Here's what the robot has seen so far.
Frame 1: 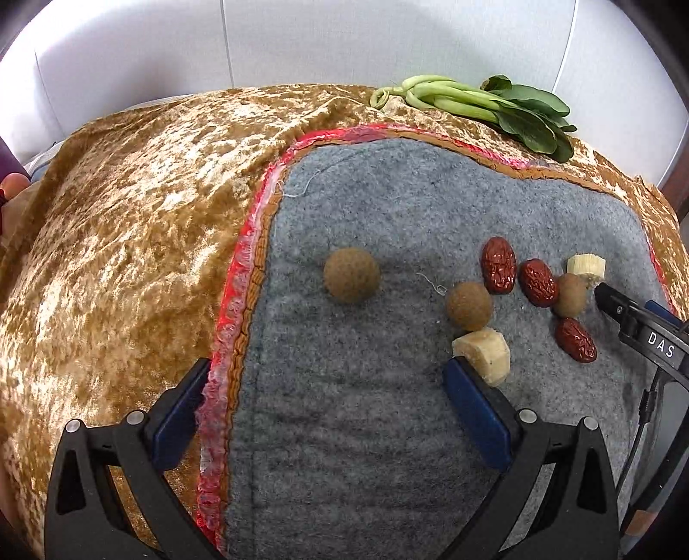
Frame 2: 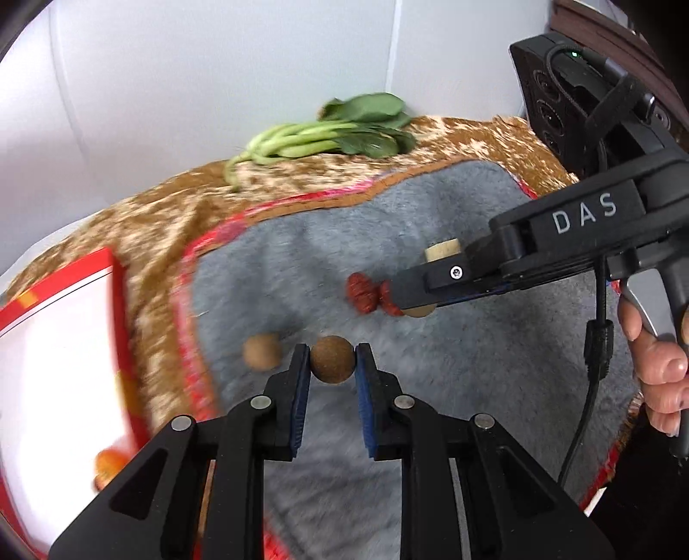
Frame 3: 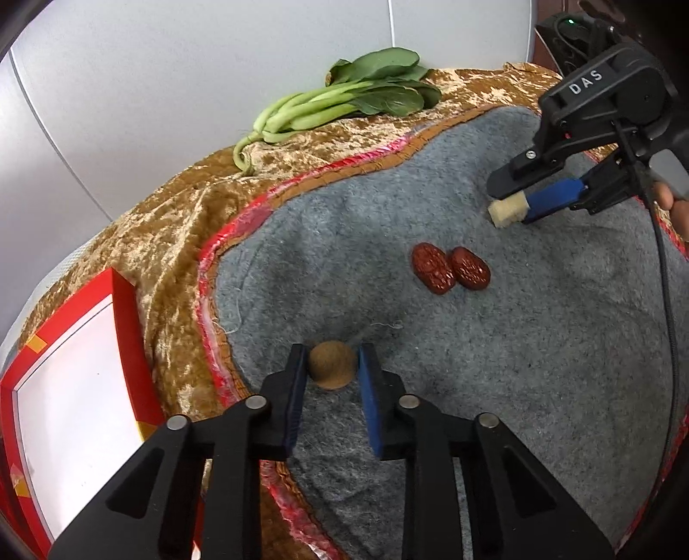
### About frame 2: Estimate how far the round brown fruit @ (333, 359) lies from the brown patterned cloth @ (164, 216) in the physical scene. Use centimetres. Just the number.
22.4

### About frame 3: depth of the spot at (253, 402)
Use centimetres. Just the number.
7.5

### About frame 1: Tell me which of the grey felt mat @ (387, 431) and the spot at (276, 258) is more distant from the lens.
spot at (276, 258)

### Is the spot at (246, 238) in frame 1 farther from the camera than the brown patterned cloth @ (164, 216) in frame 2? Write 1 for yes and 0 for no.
0

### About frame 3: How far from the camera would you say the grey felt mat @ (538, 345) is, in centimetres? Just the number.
10.9

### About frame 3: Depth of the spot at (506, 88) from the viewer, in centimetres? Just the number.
25.1

